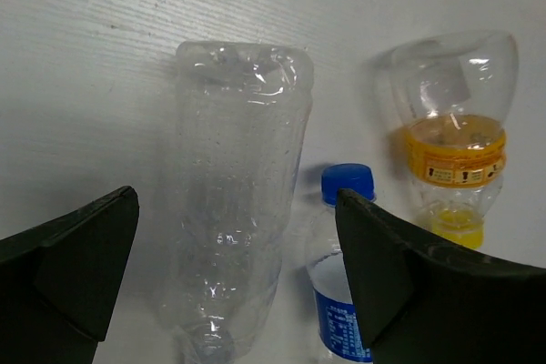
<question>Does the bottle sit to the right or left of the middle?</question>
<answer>right</answer>
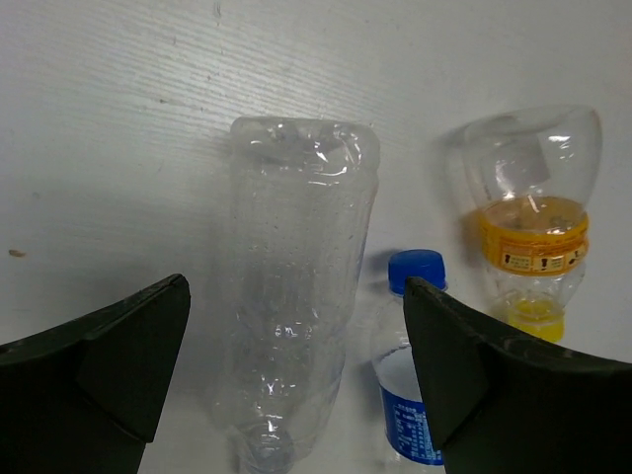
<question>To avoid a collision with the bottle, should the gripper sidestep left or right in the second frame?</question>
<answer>left</answer>
